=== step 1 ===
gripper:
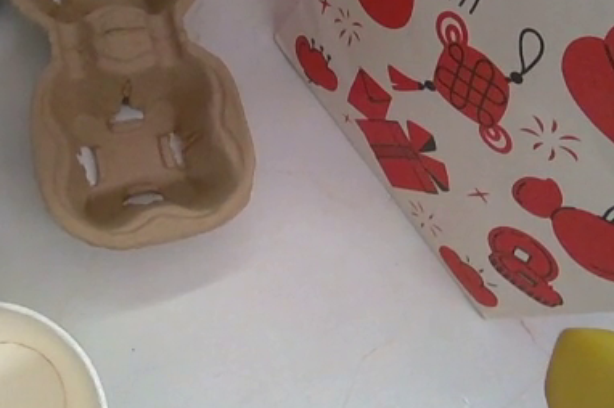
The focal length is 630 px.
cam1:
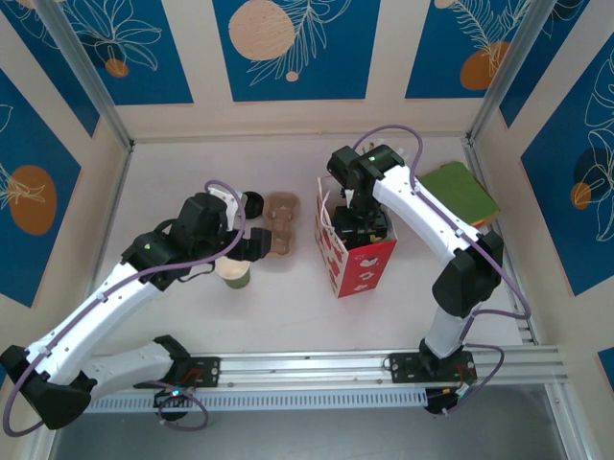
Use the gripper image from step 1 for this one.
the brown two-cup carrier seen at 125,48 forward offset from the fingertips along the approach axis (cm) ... 24
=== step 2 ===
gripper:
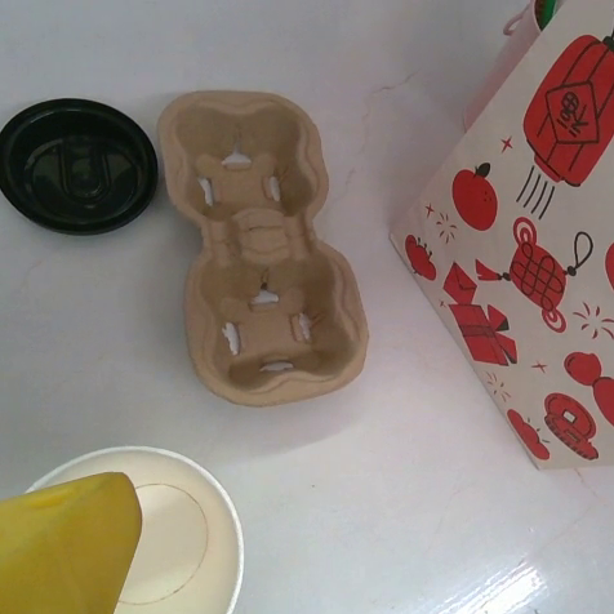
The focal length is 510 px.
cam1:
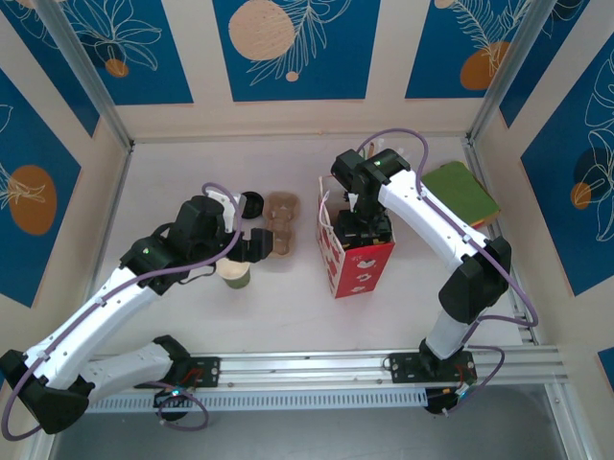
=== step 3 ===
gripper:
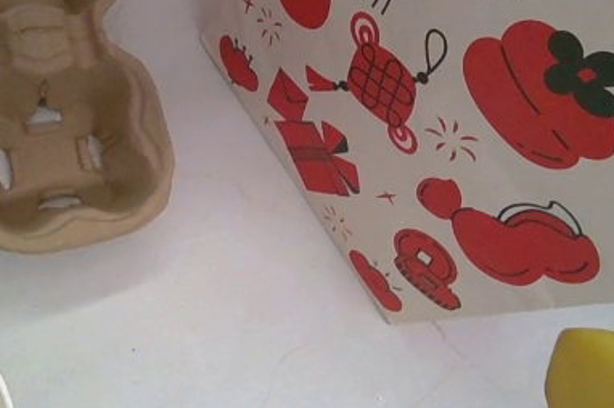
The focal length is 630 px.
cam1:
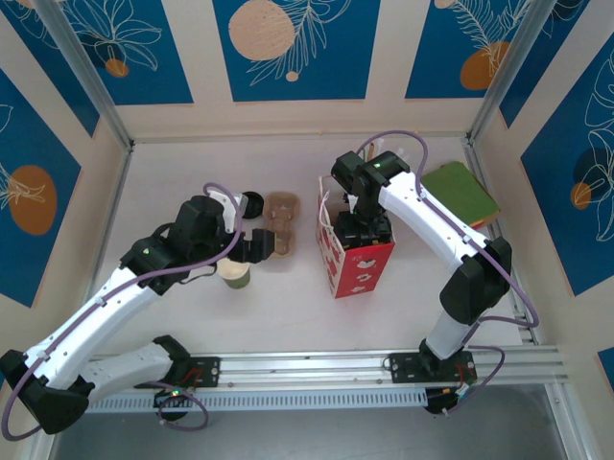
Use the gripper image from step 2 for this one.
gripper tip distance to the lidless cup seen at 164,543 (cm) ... 24
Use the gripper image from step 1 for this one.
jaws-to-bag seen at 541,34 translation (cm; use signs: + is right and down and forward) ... +12, +0, +16
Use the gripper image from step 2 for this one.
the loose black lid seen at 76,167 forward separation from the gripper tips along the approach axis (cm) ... 26
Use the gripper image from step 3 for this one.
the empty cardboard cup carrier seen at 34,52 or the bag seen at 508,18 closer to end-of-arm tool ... bag
